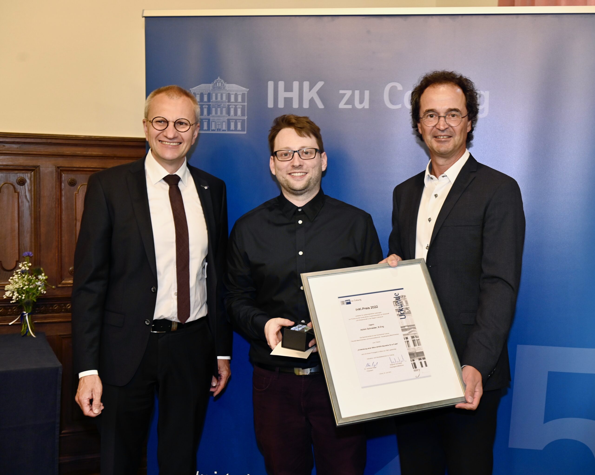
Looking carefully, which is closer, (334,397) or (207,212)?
(334,397)

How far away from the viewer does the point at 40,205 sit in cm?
317

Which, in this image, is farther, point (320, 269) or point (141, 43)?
point (141, 43)

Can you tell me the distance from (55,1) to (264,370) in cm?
293

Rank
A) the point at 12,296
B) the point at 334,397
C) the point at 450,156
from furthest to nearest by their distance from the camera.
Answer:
the point at 12,296 → the point at 450,156 → the point at 334,397

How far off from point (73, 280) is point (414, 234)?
4.78ft

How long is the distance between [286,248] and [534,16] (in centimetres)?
178

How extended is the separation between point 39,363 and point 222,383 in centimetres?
98

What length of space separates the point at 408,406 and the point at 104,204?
4.77ft

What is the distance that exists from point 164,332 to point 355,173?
130 cm

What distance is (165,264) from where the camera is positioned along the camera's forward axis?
2.03 metres

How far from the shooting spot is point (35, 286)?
9.77 ft

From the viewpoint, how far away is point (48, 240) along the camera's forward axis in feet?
10.5

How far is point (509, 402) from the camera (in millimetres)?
2537

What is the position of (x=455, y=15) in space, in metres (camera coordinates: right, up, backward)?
(0.83, 1.17, -2.45)

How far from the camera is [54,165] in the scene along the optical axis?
10.5 feet

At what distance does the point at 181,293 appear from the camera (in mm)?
2020

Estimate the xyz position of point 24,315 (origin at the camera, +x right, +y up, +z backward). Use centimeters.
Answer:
(-174, -50, -298)

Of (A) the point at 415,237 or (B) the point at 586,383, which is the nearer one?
(A) the point at 415,237

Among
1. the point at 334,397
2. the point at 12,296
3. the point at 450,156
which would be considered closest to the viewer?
the point at 334,397

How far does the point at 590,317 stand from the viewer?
246 cm

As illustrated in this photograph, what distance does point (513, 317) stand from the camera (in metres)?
2.37

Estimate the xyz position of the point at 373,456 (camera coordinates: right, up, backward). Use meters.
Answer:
(0.43, -1.23, -2.62)
